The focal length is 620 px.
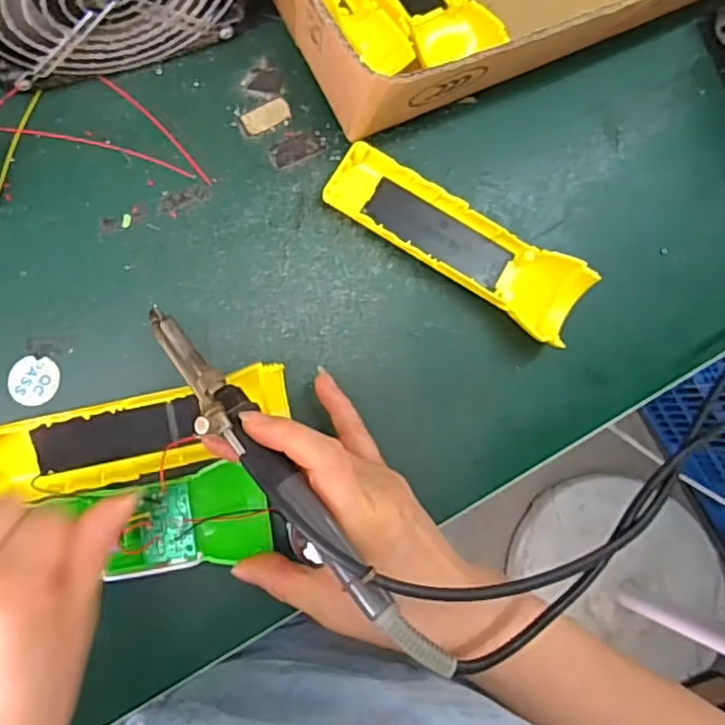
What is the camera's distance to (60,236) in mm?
333

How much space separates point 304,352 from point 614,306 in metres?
0.20

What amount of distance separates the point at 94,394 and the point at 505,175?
0.29m

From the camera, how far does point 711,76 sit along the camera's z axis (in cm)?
43.3

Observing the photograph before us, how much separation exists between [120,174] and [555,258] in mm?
261

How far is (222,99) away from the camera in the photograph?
0.36 metres

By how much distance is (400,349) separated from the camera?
14.88 inches

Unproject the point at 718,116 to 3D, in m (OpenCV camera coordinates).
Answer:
(0.237, -0.170, 0.437)

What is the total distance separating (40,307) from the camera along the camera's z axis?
32.9 cm

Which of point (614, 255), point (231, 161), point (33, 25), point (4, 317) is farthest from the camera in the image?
point (614, 255)

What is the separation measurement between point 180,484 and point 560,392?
0.749 ft

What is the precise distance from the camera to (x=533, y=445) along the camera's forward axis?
0.39m

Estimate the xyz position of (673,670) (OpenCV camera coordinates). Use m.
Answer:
(0.492, 0.487, 1.153)

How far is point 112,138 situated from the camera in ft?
1.12

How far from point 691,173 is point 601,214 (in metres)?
0.08

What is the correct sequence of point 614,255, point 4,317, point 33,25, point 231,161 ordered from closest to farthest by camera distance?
point 33,25
point 4,317
point 231,161
point 614,255

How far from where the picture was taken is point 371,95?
31.0 centimetres

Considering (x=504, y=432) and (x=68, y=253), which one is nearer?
(x=68, y=253)

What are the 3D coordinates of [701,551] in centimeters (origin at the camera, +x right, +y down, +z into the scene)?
(56.7, 30.8, 119.3)

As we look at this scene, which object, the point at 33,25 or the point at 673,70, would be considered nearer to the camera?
the point at 33,25

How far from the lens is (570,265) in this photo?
0.38 meters

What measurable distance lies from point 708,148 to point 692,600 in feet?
3.21

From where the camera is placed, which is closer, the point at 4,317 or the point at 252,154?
the point at 4,317
